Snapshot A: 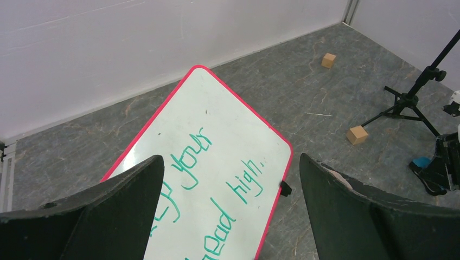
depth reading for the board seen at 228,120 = 44 cm.
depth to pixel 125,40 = 59 cm.
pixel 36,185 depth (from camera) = 53 cm.
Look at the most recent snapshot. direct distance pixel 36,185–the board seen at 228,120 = 47 cm.
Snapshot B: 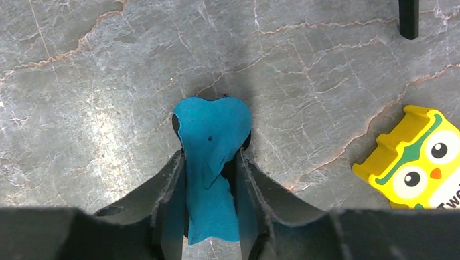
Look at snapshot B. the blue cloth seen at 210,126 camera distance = 13 cm.
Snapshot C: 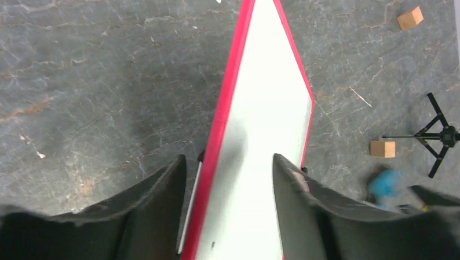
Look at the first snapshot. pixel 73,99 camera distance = 63 cm.
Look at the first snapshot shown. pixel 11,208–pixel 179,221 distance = 43 cm.
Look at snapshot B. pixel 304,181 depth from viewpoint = 17 cm.
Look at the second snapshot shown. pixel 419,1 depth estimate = 15 cm.
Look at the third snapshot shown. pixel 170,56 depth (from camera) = 32 cm.
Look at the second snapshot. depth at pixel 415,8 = 14 cm.
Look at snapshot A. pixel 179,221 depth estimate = 34 cm.
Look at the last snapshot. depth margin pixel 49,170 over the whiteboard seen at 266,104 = 9 cm.
